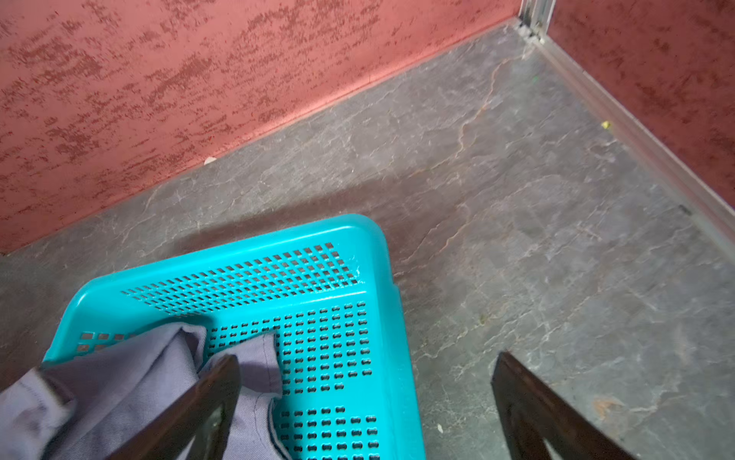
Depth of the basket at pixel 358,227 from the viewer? 22.2 cm.
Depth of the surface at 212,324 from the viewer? 32.8 cm.
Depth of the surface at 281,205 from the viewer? 39.0 cm.
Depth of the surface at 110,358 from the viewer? 28.3 cm.
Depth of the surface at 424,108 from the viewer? 38.2 cm.
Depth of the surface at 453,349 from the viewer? 25.0 cm.
